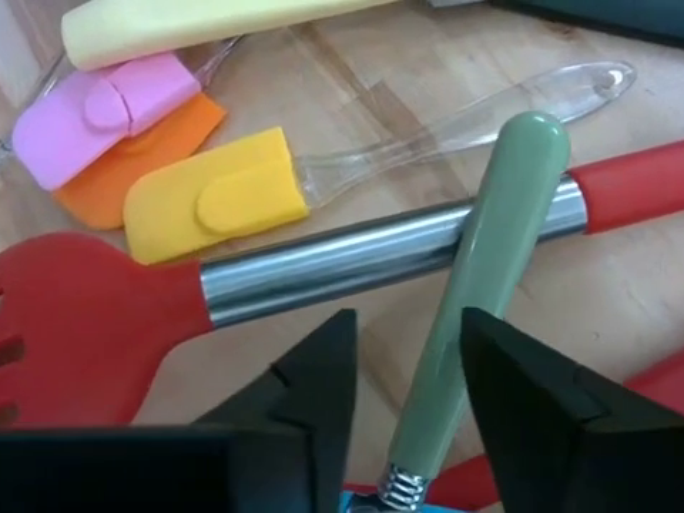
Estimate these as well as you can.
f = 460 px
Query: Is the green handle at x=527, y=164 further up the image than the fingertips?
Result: yes
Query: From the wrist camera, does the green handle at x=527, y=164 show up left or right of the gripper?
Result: right
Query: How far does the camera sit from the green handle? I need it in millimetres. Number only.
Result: 114
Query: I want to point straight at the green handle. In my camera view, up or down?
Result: up
